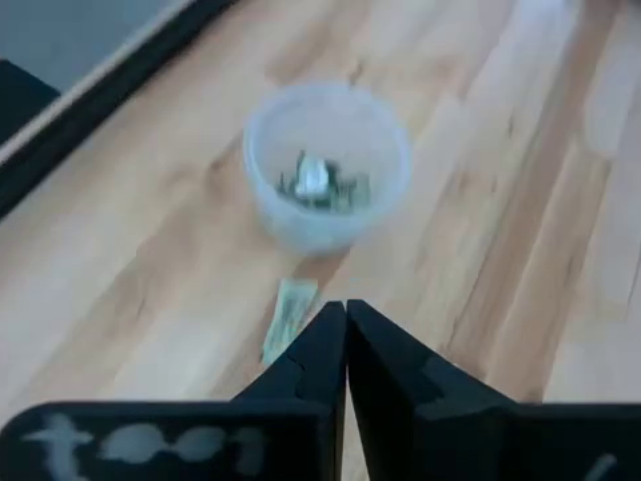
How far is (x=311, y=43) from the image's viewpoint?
428 mm

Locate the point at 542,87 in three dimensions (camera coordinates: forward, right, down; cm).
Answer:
(45.5, 23.1, -15.9)

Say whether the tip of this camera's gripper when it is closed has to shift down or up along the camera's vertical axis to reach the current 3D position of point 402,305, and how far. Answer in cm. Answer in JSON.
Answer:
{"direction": "down", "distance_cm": 2.8}

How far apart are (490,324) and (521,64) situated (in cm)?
29.7

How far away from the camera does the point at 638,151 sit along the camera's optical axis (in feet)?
1.44

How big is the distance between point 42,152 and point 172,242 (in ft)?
0.39

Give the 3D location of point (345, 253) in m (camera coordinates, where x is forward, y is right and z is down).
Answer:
(0.336, 0.019, 0.010)

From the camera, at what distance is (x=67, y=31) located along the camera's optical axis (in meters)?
1.52

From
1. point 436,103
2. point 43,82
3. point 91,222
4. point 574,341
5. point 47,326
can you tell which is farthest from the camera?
point 43,82

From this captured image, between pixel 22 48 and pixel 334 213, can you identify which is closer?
pixel 334 213

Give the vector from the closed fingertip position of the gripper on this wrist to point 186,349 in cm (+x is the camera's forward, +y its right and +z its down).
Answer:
(17.7, -9.7, 5.2)

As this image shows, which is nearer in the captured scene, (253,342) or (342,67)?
(253,342)

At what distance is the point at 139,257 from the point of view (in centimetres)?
30.7

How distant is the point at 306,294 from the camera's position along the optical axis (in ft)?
1.03

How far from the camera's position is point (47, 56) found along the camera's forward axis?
1456 mm

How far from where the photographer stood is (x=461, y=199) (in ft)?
1.23

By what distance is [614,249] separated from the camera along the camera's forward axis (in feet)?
1.25

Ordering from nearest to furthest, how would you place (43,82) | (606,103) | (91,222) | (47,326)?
(47,326) < (91,222) < (606,103) < (43,82)

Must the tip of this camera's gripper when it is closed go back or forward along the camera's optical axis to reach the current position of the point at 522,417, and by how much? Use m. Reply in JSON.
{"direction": "back", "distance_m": 0.073}

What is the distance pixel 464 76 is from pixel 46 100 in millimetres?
1420

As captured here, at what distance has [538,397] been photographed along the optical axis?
0.31 meters

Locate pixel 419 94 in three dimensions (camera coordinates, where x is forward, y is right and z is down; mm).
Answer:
(422, 96, -141)

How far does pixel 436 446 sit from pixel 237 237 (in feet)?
0.94

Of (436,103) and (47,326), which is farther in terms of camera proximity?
(436,103)

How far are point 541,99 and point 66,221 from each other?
1.486ft

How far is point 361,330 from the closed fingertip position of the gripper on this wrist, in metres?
0.02

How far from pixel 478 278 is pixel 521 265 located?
0.139 feet
